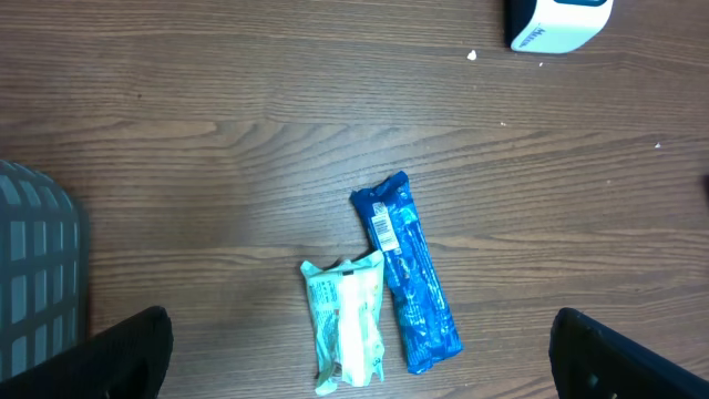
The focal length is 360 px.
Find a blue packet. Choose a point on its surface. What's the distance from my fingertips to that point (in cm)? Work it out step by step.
Where the fingertips would meet: at (352, 328), depth ≈ 9.5 cm
Blue packet: at (382, 203), depth ≈ 35.2 cm
Ahead = object depth - fingertip depth = 35.2 - 9.5 = 25.7 cm
Right of the fingertips ≈ 2.6 cm
Down from the fingertips ≈ -3.1 cm
Total distance = √(ahead² + right² + down²) = √(25.7² + 2.6² + (-3.1)²) = 26.0 cm
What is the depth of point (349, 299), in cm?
33.0
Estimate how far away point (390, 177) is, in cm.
36.8
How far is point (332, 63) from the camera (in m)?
0.375
